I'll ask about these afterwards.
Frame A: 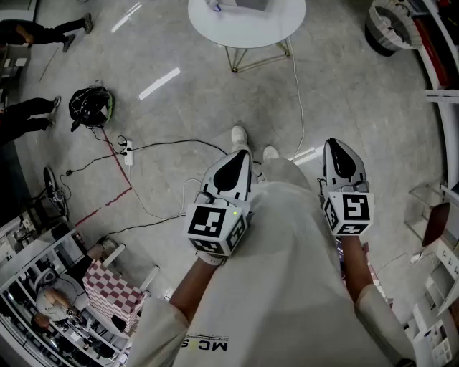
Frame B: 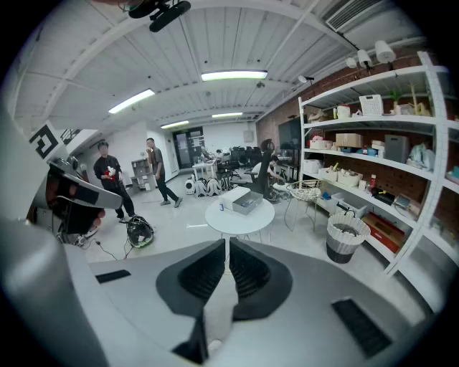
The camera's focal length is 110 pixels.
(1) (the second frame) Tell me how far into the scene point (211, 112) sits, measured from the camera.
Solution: The z-distance from the camera to point (211, 112) is 3.91 meters.
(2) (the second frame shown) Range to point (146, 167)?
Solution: From the lens, point (146, 167) is about 3.54 meters away.
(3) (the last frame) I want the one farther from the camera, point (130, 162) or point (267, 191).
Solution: Of point (130, 162) and point (267, 191), the more remote from the camera is point (130, 162).
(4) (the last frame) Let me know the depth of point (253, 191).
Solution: Relative to the camera, point (253, 191) sits at a depth of 1.41 meters.
